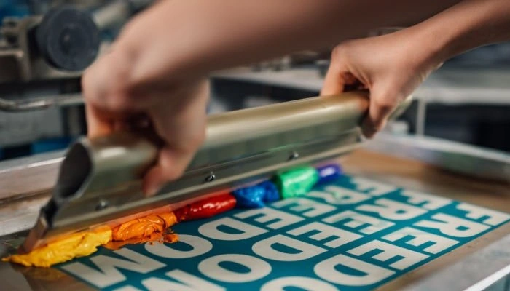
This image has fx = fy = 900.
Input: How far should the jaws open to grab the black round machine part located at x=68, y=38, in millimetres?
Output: I'd estimate 62 millimetres.
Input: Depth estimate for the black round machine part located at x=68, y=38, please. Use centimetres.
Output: Looks like 83.0 centimetres.
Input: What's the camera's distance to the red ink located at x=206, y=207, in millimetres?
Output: Around 719 millimetres.
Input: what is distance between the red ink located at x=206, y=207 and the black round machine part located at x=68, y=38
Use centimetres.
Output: Roughly 22.8 centimetres in a straight line.
